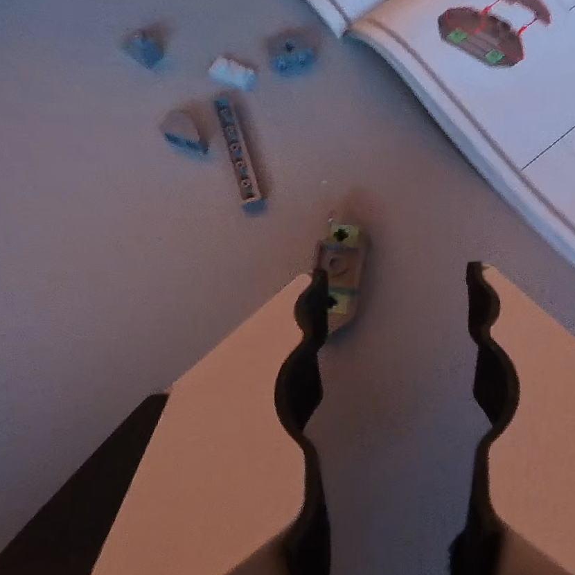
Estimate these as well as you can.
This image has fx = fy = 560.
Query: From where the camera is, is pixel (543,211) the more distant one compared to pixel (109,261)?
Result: No
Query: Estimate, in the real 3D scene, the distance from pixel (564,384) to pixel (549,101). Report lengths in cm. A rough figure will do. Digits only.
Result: 14
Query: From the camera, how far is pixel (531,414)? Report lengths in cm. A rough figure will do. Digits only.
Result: 8
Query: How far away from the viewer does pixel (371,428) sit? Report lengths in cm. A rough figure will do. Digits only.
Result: 17
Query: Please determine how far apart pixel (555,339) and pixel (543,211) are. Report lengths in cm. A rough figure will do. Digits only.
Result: 10
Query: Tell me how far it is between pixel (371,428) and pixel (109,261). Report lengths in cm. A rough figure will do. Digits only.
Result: 11
